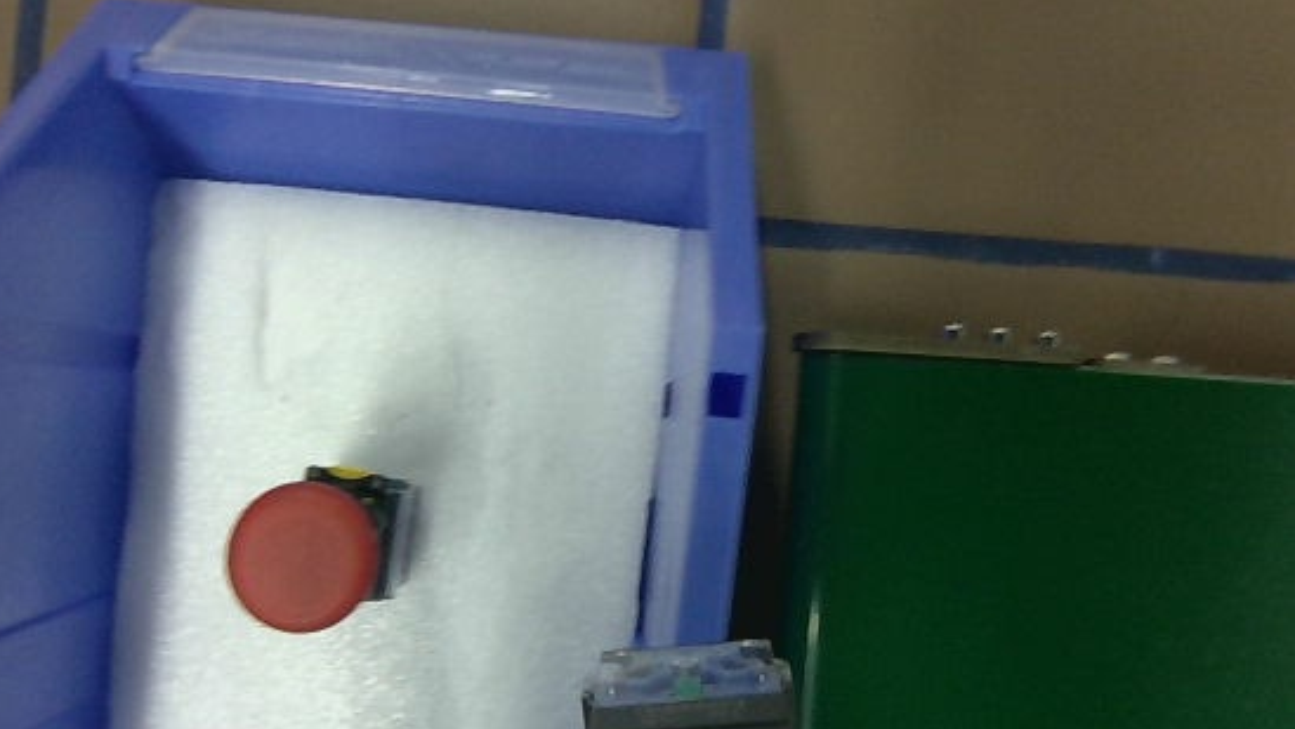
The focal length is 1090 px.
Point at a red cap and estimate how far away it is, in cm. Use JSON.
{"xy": [303, 553], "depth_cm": 27.6}
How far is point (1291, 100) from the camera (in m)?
0.385
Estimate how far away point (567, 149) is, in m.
0.324
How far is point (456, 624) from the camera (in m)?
0.352
